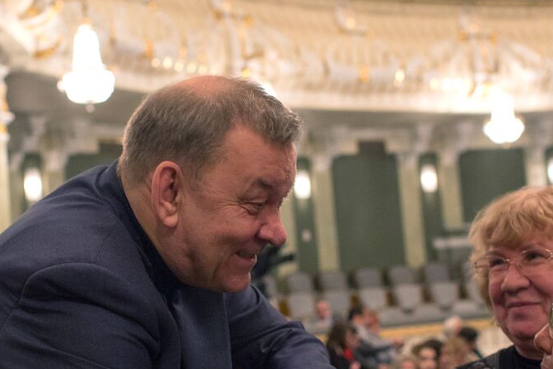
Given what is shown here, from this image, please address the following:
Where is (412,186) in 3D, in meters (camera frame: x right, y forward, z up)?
(2.34, 17.51, -0.05)

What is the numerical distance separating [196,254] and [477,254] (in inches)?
39.6

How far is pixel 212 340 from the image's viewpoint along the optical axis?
5.19ft

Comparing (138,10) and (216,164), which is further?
(138,10)

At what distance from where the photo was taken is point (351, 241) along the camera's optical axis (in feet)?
56.3

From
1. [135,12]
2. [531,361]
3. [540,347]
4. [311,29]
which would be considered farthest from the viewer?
[311,29]

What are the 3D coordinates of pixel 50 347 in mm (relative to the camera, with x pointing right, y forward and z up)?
(-296, 1304, -212)

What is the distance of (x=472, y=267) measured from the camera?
233 centimetres

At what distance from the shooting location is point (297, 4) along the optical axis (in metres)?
14.5

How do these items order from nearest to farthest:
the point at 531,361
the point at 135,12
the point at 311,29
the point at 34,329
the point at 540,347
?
1. the point at 34,329
2. the point at 540,347
3. the point at 531,361
4. the point at 135,12
5. the point at 311,29

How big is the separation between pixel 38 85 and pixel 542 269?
31.5ft

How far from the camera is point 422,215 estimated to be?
17611 mm

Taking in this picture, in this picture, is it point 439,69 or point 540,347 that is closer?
point 540,347

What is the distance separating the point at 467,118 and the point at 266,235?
1578 cm

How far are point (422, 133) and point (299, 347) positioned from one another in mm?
15516

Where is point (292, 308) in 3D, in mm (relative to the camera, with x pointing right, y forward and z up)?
(206, 13196, -1619)

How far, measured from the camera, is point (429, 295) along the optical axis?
15.2 m

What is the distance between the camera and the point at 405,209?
1753cm

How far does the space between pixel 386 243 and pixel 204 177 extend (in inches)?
635

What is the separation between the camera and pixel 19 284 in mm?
1338

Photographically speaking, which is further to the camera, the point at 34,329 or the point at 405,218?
the point at 405,218

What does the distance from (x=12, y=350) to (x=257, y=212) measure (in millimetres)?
394

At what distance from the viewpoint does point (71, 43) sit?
9.96 metres
